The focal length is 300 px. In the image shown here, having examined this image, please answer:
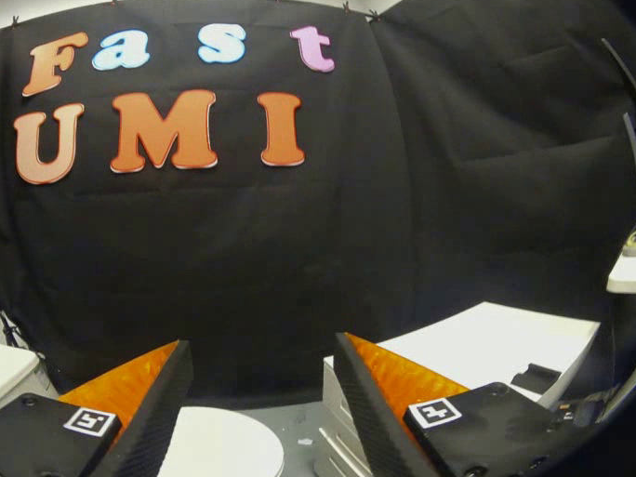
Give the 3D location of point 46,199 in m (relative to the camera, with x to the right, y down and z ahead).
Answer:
(-1.037, -0.160, 0.820)

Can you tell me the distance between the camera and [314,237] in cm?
122.1

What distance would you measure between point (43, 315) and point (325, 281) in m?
1.311

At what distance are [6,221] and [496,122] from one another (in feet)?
6.995

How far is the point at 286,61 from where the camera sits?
1117mm

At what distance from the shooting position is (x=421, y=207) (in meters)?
1.306

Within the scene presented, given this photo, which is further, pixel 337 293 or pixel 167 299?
pixel 337 293

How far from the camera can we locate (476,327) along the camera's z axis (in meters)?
0.644

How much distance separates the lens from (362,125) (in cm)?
124.8

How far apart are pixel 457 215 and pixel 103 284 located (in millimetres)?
1467

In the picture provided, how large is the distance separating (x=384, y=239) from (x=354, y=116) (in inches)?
24.71

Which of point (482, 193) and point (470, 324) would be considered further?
point (482, 193)

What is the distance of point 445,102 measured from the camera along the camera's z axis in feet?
3.703

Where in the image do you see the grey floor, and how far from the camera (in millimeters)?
(298,424), 1153 millimeters

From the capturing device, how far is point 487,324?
0.654 meters

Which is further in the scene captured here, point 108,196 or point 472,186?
point 472,186

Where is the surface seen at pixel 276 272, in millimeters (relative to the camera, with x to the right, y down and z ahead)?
(-159, 156, 1179)

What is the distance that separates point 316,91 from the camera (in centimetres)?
117.5
